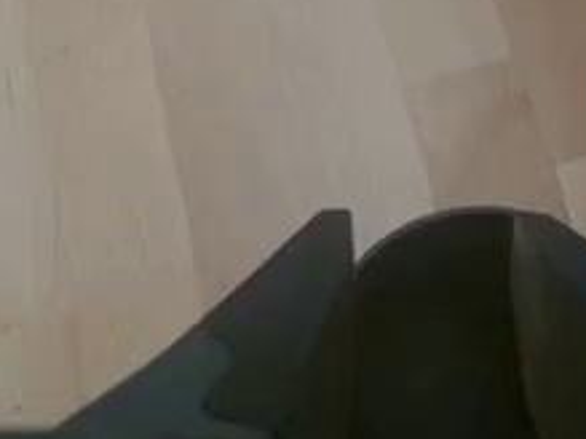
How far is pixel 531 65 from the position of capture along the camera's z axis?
0.330 meters

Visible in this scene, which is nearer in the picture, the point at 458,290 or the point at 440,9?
the point at 458,290

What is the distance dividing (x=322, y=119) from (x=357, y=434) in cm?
17.0

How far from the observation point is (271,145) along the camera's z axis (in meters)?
0.333

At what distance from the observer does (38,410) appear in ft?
1.055

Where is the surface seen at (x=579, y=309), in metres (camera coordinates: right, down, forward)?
(0.027, 0.008, 0.080)

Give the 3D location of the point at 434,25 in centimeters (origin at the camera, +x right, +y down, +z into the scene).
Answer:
(5.7, -7.8, 33.7)

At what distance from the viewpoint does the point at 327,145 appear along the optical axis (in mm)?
331

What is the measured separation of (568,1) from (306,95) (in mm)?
113

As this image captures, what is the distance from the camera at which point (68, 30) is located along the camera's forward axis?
1.148 ft

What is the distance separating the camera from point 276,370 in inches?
2.66

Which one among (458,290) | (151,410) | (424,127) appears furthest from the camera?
(424,127)

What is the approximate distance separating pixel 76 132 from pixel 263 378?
0.290 metres

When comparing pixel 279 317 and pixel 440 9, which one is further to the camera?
pixel 440 9

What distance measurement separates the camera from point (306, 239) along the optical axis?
3.72 inches

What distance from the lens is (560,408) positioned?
3.44 inches

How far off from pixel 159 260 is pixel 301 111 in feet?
0.255

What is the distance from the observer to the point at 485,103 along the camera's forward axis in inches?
12.96

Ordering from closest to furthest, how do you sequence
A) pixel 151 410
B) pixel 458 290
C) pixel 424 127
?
pixel 151 410, pixel 458 290, pixel 424 127

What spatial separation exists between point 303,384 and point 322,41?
0.935ft

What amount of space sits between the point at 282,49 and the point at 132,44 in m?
0.060

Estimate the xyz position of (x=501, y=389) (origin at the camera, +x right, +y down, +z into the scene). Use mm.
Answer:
(45, 36, 185)

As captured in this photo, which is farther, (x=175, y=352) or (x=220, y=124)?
(x=220, y=124)
